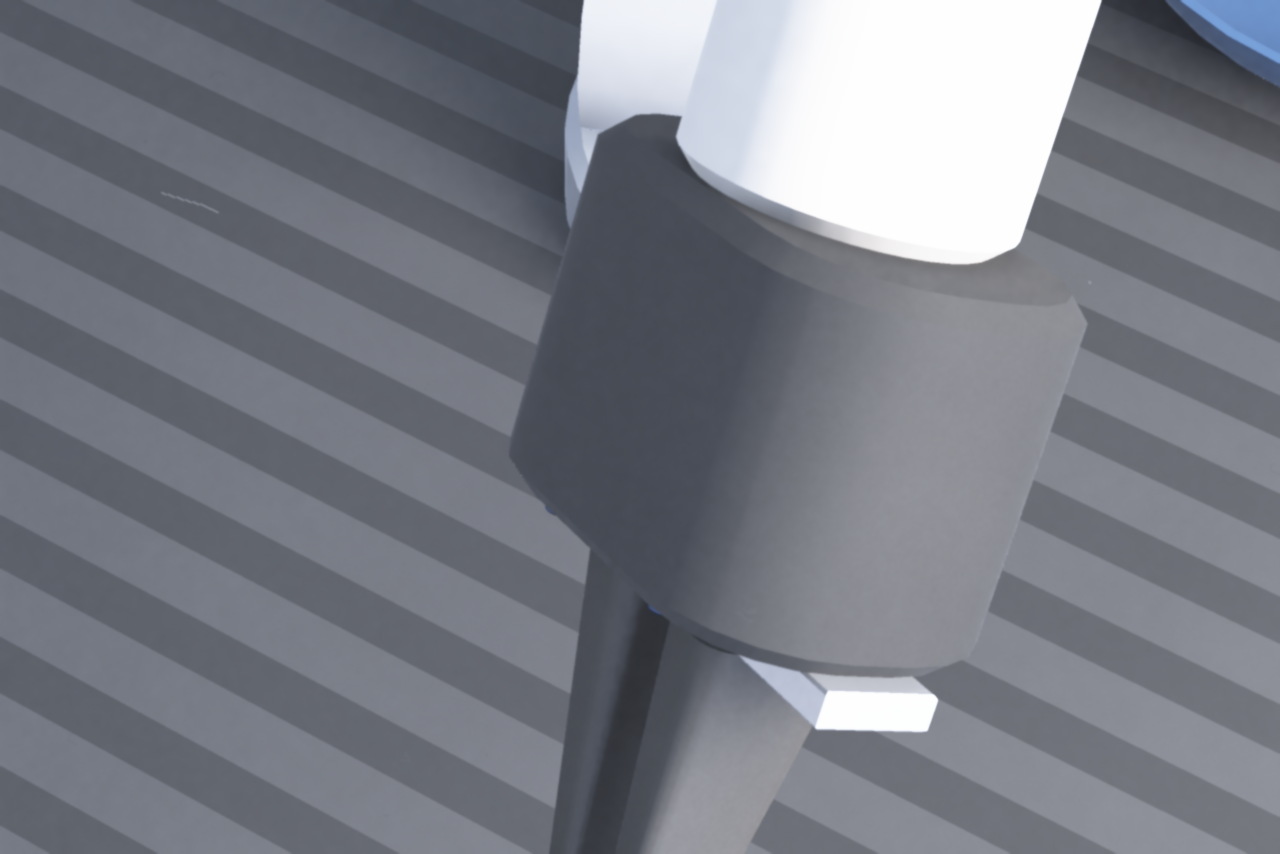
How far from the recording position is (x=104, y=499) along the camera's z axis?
75.6cm

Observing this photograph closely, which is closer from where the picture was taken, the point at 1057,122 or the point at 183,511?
the point at 1057,122

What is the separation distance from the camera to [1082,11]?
0.41 meters

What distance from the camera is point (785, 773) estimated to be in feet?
1.48

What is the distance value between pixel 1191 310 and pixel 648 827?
39.5cm

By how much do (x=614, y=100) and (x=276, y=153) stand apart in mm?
138

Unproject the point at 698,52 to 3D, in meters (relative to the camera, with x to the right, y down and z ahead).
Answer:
(0.014, -0.090, 0.706)

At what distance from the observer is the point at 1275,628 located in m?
0.74

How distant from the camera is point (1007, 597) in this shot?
74.7 centimetres

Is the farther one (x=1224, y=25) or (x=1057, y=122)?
(x=1224, y=25)

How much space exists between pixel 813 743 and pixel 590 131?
0.18 m

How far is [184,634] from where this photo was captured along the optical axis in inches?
28.90

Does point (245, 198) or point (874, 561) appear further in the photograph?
point (245, 198)

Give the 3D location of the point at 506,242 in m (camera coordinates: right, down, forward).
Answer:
(-0.037, -0.051, 0.806)

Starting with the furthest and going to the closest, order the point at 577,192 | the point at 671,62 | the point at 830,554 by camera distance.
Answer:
the point at 577,192, the point at 671,62, the point at 830,554

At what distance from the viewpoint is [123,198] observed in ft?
2.66

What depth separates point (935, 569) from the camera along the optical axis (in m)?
0.41

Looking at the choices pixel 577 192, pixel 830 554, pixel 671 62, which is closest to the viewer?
pixel 830 554

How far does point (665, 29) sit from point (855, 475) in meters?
0.32

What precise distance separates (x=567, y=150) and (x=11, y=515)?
0.575 ft

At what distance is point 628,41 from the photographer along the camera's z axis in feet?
2.32

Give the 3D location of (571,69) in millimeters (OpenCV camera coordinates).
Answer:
(-20, -103, 842)
